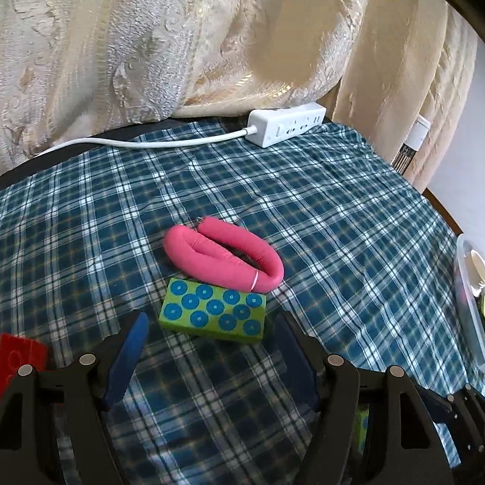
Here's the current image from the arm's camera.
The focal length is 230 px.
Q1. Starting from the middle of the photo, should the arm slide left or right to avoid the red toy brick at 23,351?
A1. right

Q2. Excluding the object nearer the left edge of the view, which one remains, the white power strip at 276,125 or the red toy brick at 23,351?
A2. the white power strip

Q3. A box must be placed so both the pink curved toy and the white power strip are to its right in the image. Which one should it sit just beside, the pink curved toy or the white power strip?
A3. the pink curved toy

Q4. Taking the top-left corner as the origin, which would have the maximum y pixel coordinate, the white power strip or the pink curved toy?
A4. the pink curved toy

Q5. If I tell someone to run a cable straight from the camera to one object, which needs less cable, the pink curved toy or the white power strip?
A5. the pink curved toy

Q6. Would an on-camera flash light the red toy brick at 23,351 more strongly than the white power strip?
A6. yes

